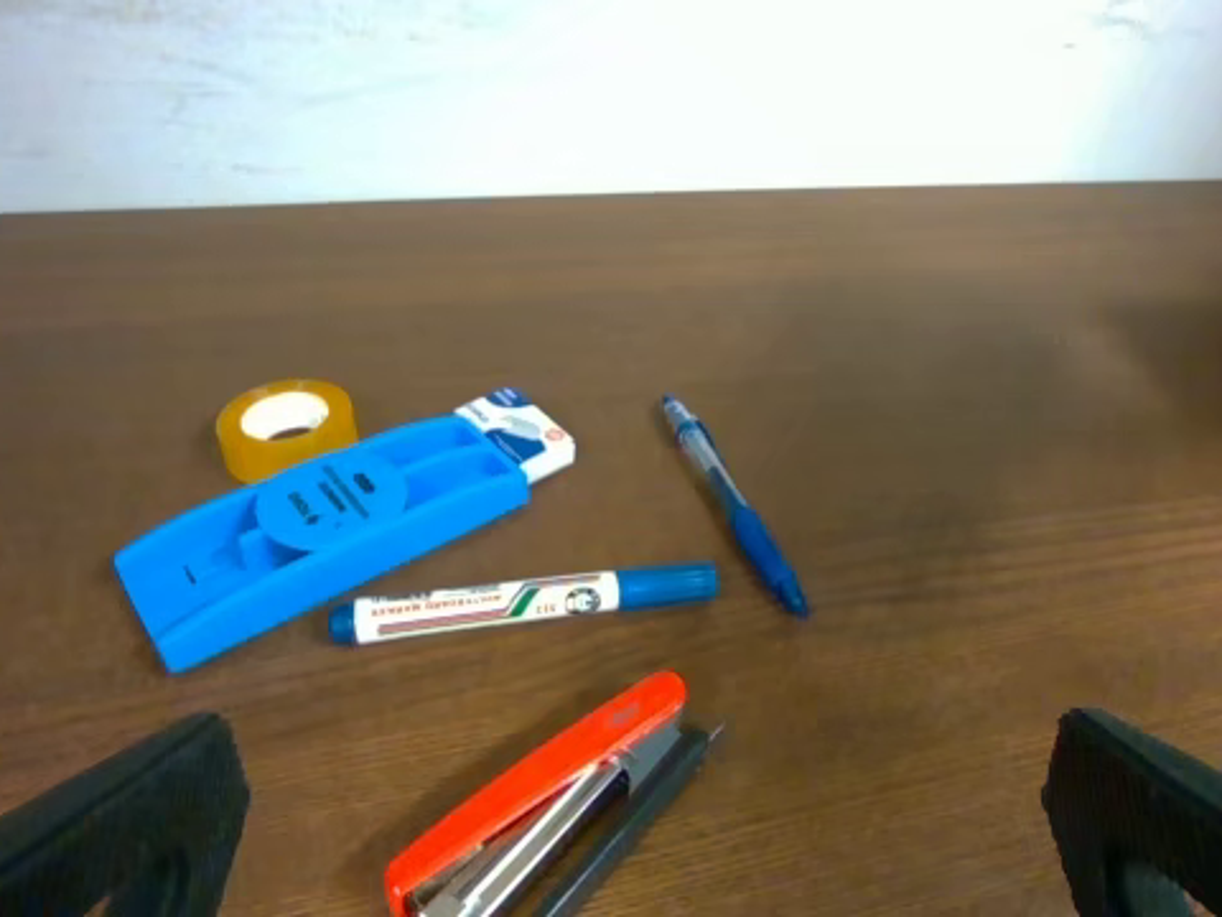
Which side of the blue cap @ (673, 584), left or right in the camera view, faces away from the blue plastic moulding?
right
To swap the places of the blue plastic moulding and the blue cap @ (673, 584), which way in the image must the blue plastic moulding move, right or left?
right
